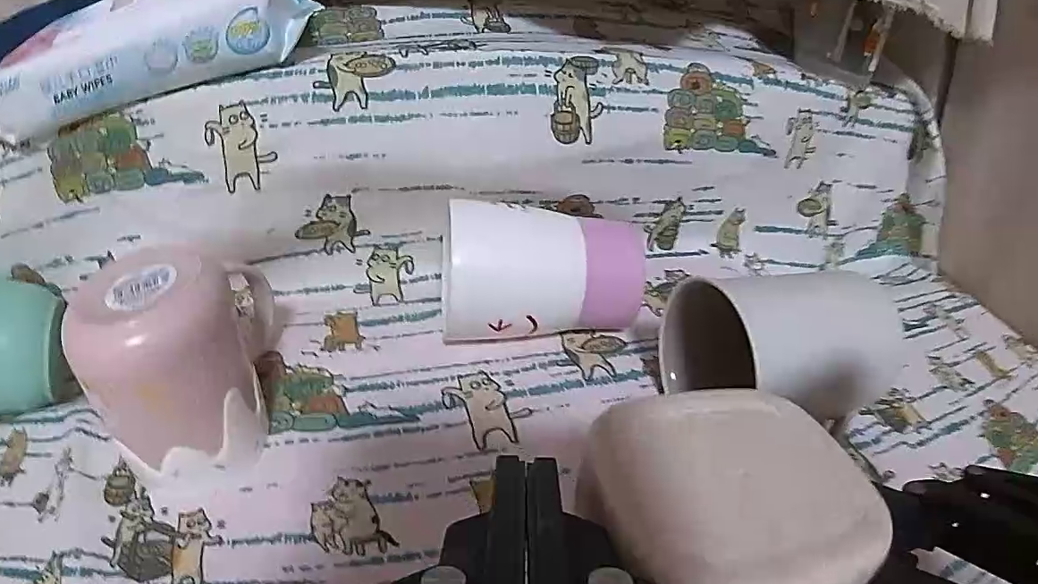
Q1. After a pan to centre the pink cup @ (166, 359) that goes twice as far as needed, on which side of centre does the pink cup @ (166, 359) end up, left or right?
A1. right

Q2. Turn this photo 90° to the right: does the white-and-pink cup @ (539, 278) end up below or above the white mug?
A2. above

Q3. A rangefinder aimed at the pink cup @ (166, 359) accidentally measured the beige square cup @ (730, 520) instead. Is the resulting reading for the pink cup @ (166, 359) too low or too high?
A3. too low

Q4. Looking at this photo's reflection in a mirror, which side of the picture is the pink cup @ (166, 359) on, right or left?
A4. right

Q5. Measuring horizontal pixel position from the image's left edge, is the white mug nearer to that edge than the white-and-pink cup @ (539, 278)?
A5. no

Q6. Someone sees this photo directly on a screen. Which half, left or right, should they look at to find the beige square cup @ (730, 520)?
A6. right

